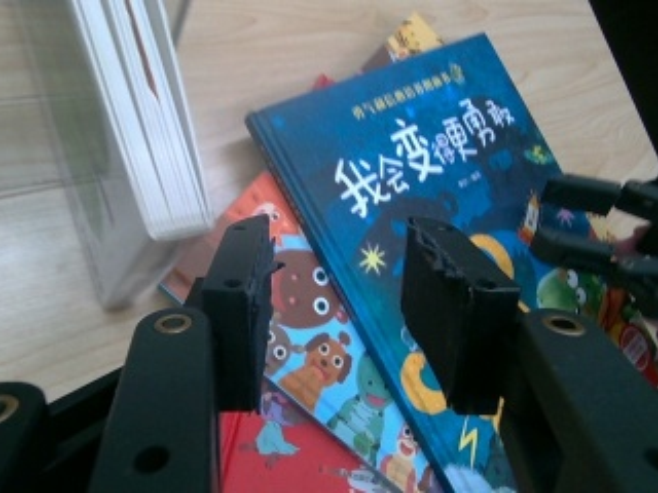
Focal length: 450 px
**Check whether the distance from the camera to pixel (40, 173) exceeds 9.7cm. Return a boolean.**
True

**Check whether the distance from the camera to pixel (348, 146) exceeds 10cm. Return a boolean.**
True

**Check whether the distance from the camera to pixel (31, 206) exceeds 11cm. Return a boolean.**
True

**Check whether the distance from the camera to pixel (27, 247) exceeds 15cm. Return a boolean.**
True

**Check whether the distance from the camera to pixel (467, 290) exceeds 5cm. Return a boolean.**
True

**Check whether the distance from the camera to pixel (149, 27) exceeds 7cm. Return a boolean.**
True

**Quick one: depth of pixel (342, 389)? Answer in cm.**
23.1cm

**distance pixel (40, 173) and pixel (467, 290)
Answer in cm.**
21.1cm

